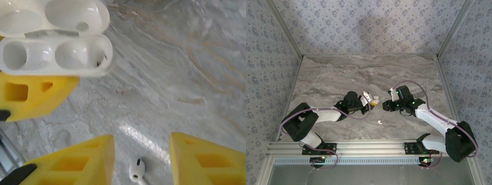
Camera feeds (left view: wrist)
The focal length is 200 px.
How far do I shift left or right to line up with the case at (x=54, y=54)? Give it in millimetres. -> left 41
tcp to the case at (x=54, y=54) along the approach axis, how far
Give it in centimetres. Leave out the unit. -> 1.5
